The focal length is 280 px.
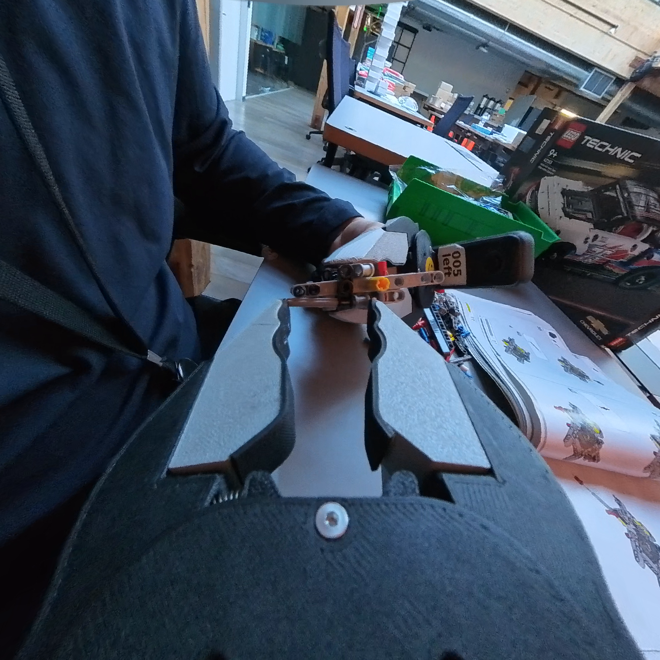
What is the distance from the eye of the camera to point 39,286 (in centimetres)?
12.7

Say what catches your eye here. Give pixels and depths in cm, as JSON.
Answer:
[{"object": "bench", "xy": [332, 357], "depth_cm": 27.3}, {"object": "bin", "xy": [460, 218], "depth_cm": 48.9}, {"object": "toy-brick assembly", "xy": [360, 287], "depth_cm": 15.0}, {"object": "box", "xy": [589, 221], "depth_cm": 50.6}, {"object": "open booklet", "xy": [557, 385], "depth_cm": 30.1}]

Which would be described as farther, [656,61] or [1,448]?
[656,61]

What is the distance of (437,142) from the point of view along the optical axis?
1.231m

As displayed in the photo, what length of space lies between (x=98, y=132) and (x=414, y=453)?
216 mm

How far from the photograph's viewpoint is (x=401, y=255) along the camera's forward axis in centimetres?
22.7

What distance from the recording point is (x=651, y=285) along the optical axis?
420mm

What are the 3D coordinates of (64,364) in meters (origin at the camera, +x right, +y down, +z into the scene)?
(-0.139, 0.018, 0.145)

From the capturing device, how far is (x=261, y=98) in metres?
4.615

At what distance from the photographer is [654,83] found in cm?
495.8

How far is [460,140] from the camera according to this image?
439.2 centimetres

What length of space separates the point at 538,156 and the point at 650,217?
0.268 meters

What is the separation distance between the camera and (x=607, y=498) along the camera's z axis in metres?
0.248

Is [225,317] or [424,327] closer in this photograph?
[424,327]

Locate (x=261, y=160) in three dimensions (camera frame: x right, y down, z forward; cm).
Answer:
(-8.6, -21.2, 34.6)

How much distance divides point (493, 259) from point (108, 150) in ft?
0.919

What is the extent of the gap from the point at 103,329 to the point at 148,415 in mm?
73

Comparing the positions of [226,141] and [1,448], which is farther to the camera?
[226,141]
